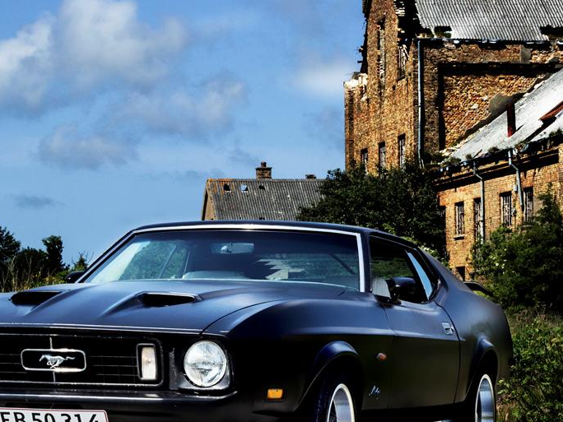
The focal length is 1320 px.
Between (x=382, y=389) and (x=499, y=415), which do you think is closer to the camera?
(x=382, y=389)

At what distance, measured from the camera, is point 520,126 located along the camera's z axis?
37557mm

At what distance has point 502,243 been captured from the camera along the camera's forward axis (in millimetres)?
32388

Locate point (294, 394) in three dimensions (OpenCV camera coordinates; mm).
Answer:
(59, 849, 6111)

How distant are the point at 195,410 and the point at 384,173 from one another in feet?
121

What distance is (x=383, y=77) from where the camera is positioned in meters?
48.3

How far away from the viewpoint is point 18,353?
20.6 feet

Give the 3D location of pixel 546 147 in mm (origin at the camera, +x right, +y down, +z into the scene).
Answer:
(6482, -1553, 32332)

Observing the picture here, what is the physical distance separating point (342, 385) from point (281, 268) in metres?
1.12

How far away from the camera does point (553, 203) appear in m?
31.8

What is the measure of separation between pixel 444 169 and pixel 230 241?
33134 millimetres

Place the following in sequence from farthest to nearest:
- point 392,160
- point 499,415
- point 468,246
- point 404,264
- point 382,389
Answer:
point 392,160 > point 468,246 > point 499,415 > point 404,264 > point 382,389

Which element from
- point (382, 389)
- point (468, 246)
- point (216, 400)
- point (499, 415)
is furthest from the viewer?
point (468, 246)

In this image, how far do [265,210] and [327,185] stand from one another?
115ft

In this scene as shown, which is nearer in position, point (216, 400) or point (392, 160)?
point (216, 400)

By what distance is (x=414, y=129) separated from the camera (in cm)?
4399

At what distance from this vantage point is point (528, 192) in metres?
34.3

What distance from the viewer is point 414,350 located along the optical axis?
7551mm

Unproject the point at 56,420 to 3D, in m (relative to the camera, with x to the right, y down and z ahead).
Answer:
(-1.04, 0.97, 6.14)

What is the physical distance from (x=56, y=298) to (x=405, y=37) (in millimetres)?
39831

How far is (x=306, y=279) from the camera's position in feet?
24.4

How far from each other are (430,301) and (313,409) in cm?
219
